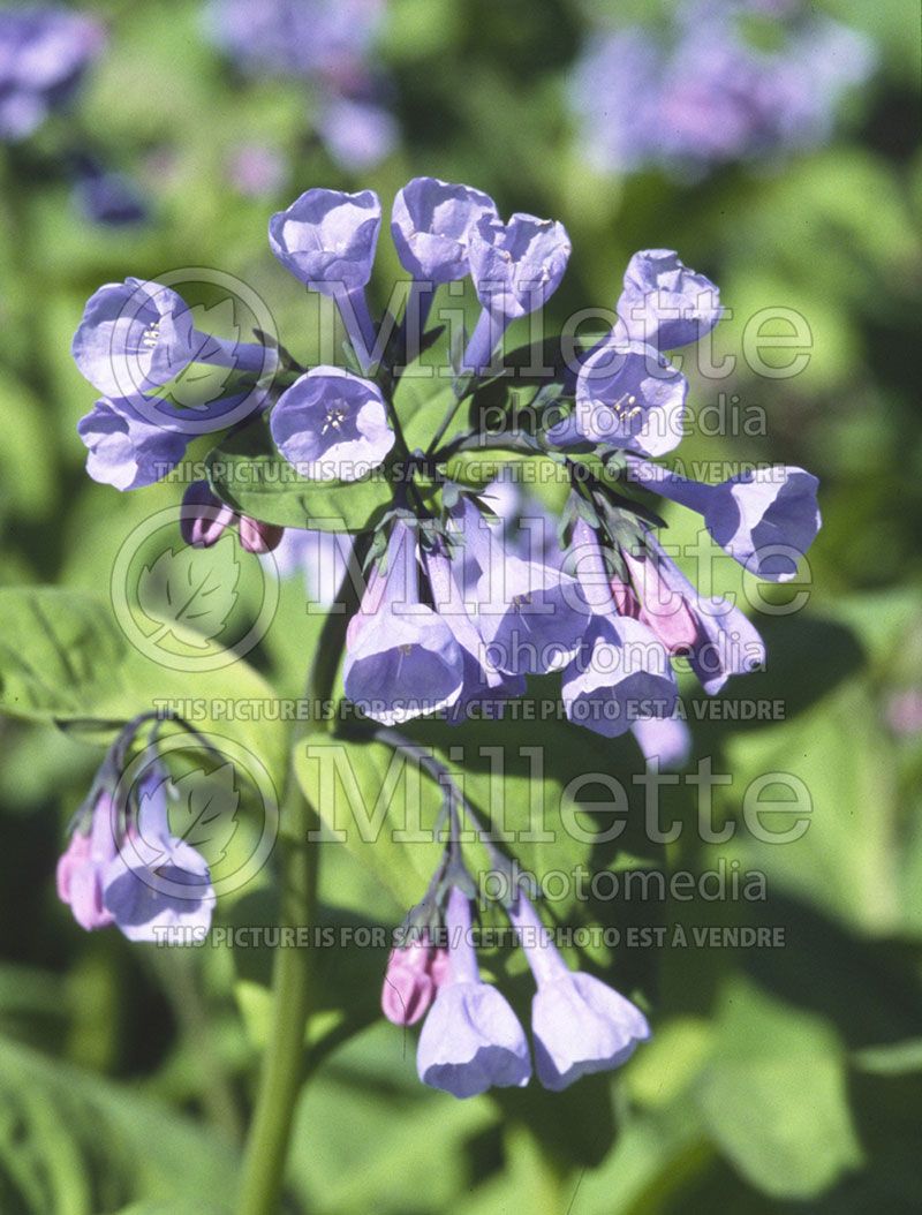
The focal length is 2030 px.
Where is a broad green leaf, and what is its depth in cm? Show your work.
Location: (287, 490)
Edge pixels: (206, 460), (377, 514)
Apparent size = √((377 − 206)² + (514 − 460)²) = 179 px
Real size ≈ 2.1 cm
Depth = focal length × real size ÷ apparent size = 2030 × 2.1 ÷ 179 = 23.8 cm
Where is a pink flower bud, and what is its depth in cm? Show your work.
Location: (665, 609)
Edge pixels: (628, 553), (690, 653)
Apparent size = √((690 − 628)² + (653 − 553)²) = 118 px
Real size ≈ 1.4 cm
Depth = focal length × real size ÷ apparent size = 2030 × 1.4 ÷ 118 = 24.1 cm
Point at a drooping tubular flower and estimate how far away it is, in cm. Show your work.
Location: (470, 1021)
Edge pixels: (453, 889), (477, 1093)
Apparent size = √((477 − 453)² + (1093 − 889)²) = 205 px
Real size ≈ 2.4 cm
Depth = focal length × real size ÷ apparent size = 2030 × 2.4 ÷ 205 = 23.8 cm
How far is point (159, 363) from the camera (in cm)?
22.8
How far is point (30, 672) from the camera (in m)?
0.272
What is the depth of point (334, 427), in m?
0.226
